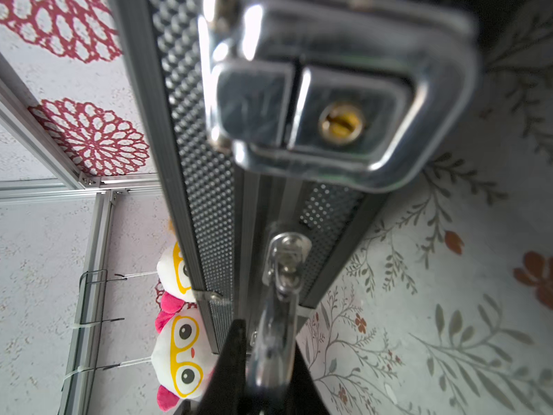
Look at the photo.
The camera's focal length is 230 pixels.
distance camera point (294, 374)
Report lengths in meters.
0.066 m

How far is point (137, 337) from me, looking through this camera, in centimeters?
43.9 cm

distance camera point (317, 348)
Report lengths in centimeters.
28.9 cm

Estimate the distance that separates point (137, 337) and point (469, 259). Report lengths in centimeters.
53.2 cm

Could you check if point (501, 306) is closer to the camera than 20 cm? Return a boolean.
true

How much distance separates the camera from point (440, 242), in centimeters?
12.2 cm

